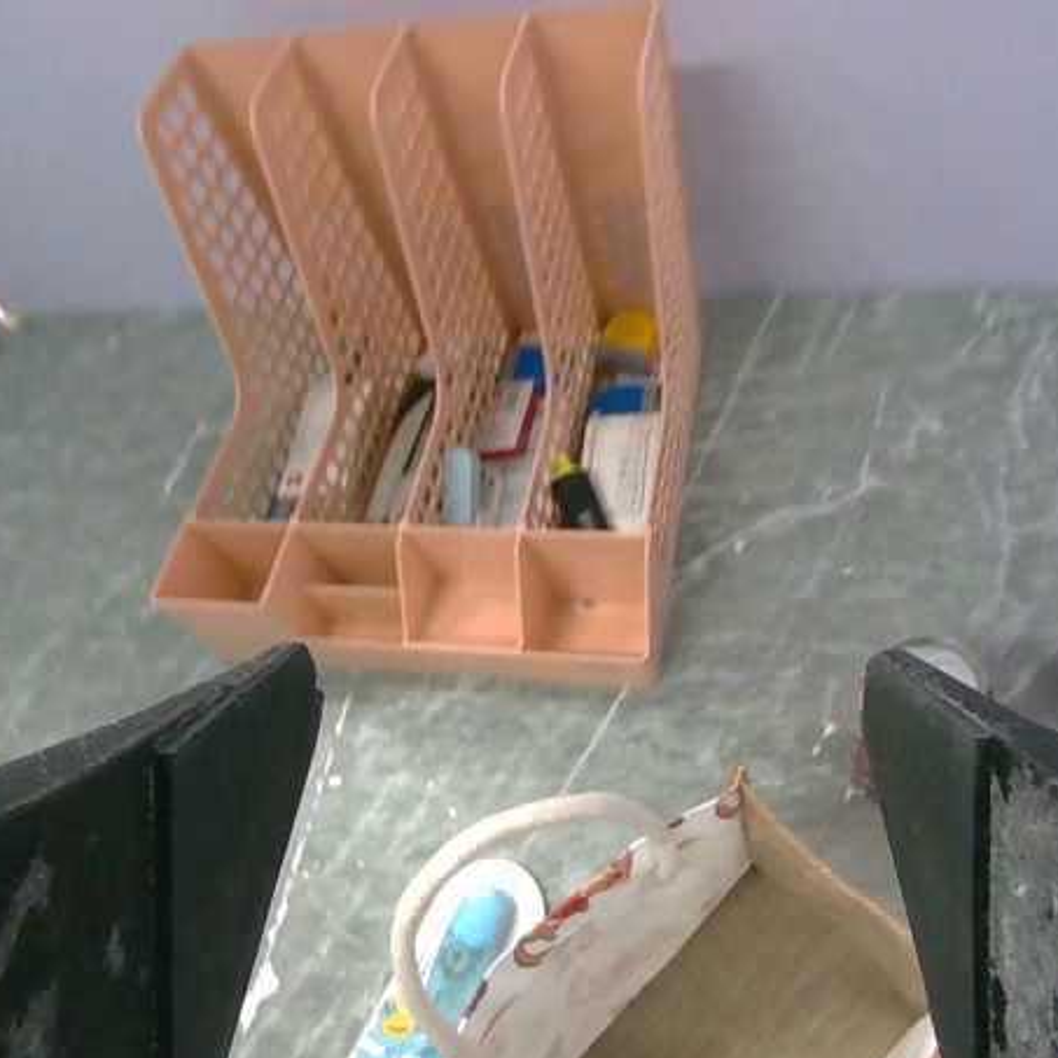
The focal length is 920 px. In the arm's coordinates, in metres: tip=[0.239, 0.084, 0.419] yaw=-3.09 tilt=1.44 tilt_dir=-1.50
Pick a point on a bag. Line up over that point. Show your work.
Bag: at (678, 1005)
Going straight down, the gripper lands at: (751, 985)
Gap right in the image ≈ -0.040 m
Gap up in the image ≈ -0.009 m
Image right, in the arm's axes = (cos(yaw), sin(yaw)) = (cos(-3.09), sin(-3.09)) = (-0.999, -0.052)
Image up, in the arm's axes = (-sin(yaw), cos(yaw)) = (0.052, -0.999)
Move = gap right · image right + gap up · image up = -0.040 · (-0.999, -0.052) + (-0.009) · (0.052, -0.999) = (0.039, 0.011) m
Target = tip + move = (0.239, 0.084) + (0.039, 0.011) = (0.278, 0.095) m
Length of the move = √(0.039² + 0.011²) = 0.041 m
Lined up before the move (within 0.02 m)? 0.041 ≥ 0.02, so no
